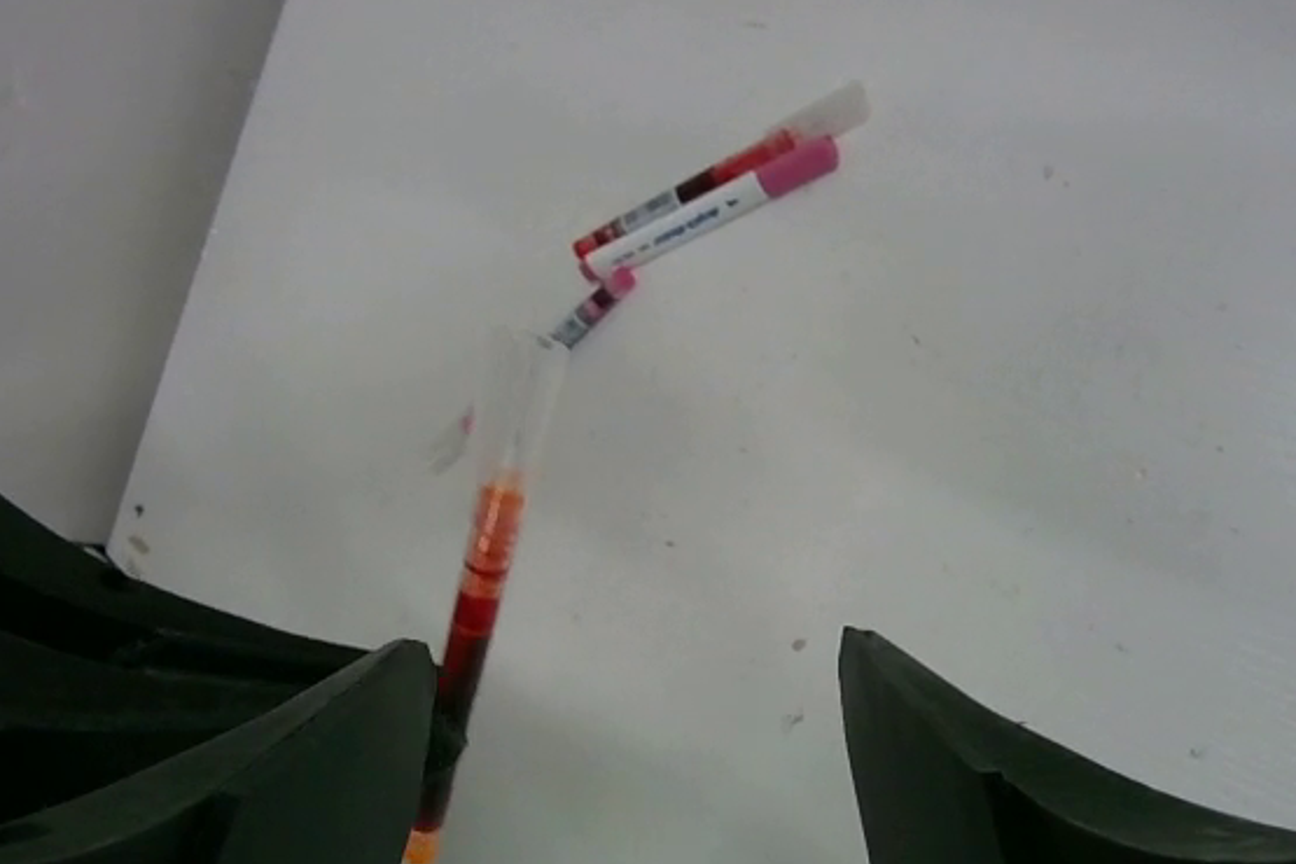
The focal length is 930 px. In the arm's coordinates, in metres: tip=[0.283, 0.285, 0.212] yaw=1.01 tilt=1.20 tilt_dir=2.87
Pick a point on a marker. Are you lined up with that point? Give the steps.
Marker: pixel (841, 108)
Spot straight below the gripper: (993, 696)
Gap right in the picture: about -0.030 m
Gap up in the picture: about 0.219 m
Picture right, in the arm's axes = (cos(yaw), sin(yaw)) = (cos(1.01), sin(1.01)) = (0.532, 0.847)
Picture up, in the arm's axes = (-sin(yaw), cos(yaw)) = (-0.847, 0.532)
Move = gap right * picture right + gap up * picture up = -0.030 * (0.532, 0.847) + 0.219 * (-0.847, 0.532) = (-0.201, 0.091) m
Goal = tip + move = (0.283, 0.285) + (-0.201, 0.091) = (0.082, 0.376) m
Distance to move = sqrt((-0.201)^2 + 0.091^2) = 0.221 m
Lined up (within 0.02 m)? 0.221 >= 0.02, so no
